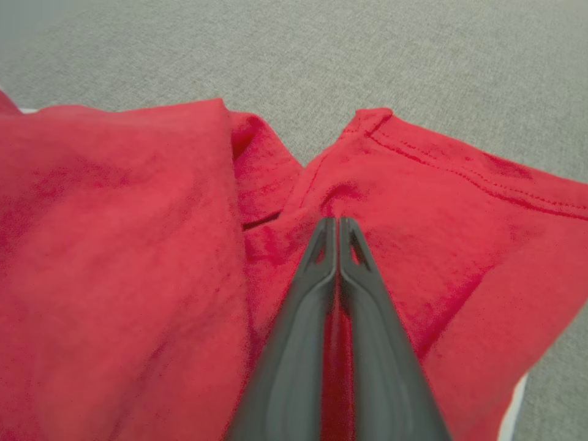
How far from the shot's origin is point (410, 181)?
0.411 feet

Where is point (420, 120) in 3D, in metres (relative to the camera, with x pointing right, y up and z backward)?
(0.071, 0.056, -0.159)

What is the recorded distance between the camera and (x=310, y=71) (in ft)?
0.590

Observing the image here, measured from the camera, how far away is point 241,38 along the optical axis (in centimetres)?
20.0

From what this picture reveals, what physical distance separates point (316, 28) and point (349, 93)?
7.5cm

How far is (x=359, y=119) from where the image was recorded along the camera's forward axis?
0.152 m

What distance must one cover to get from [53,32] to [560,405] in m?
0.365

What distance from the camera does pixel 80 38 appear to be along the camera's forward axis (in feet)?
0.699

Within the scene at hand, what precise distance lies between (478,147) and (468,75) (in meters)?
0.067

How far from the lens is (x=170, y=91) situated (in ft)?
0.564

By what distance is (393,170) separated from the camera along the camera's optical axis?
5.13 inches

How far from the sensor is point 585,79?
196 millimetres

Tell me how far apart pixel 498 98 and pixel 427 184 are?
0.347 feet

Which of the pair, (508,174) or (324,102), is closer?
(508,174)

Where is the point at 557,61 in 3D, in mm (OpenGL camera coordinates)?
(205, 125, -202)

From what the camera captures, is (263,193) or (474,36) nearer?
(263,193)

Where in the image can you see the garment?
(90, 245)

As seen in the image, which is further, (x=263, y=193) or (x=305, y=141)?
(x=305, y=141)
